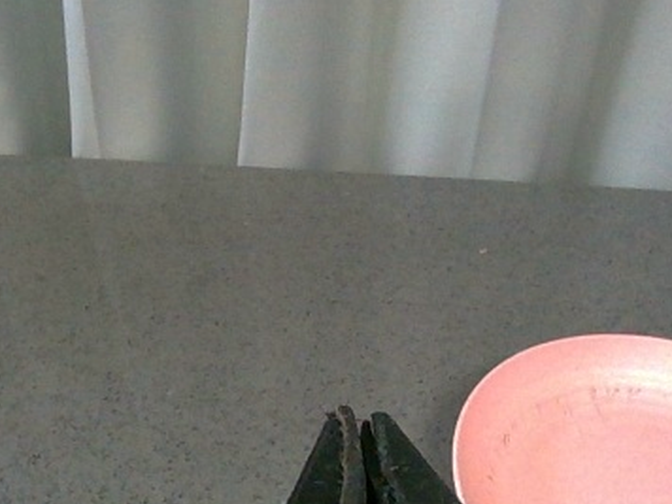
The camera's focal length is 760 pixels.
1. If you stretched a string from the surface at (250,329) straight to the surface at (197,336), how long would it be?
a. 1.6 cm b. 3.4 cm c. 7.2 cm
b. 3.4 cm
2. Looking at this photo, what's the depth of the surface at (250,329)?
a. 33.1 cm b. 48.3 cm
b. 48.3 cm
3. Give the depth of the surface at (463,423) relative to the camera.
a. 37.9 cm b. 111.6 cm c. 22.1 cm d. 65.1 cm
a. 37.9 cm
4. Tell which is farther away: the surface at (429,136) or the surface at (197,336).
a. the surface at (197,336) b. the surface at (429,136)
b. the surface at (429,136)
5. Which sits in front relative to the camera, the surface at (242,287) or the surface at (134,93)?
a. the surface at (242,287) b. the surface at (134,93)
a. the surface at (242,287)
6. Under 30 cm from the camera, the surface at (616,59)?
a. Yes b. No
b. No
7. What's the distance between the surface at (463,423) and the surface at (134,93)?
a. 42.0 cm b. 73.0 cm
a. 42.0 cm
